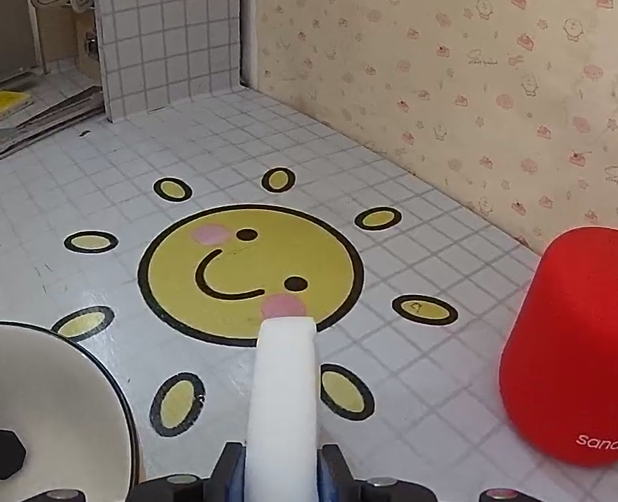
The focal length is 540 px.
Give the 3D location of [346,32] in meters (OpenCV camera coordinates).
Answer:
(0.029, -0.165, 0.390)

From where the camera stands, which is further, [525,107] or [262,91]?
[262,91]

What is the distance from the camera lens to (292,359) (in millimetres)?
150

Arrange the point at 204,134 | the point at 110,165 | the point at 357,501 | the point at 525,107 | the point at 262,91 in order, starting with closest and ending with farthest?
the point at 357,501 → the point at 525,107 → the point at 110,165 → the point at 204,134 → the point at 262,91

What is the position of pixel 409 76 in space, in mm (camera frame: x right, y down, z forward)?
(70, -122, 363)

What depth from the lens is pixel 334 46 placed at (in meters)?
0.406

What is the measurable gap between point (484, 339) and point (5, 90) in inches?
20.36

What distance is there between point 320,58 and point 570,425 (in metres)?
0.337

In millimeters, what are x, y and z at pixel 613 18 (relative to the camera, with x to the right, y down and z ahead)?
(154, -123, 231)

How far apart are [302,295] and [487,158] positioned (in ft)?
0.513

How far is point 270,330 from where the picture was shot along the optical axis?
0.159 metres

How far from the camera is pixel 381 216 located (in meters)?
0.344

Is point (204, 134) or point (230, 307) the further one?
point (204, 134)

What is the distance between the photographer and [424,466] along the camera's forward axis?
0.203 meters

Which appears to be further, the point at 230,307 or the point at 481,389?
the point at 230,307

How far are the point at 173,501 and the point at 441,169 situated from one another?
1.072 feet

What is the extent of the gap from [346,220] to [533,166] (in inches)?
4.78

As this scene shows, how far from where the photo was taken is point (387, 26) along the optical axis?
0.358 m

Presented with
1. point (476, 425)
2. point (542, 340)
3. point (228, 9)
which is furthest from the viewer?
point (228, 9)

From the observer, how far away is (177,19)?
0.432 metres

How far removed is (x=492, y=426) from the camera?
220mm

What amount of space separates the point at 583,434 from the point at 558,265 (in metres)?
0.065

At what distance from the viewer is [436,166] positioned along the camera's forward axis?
1.239ft
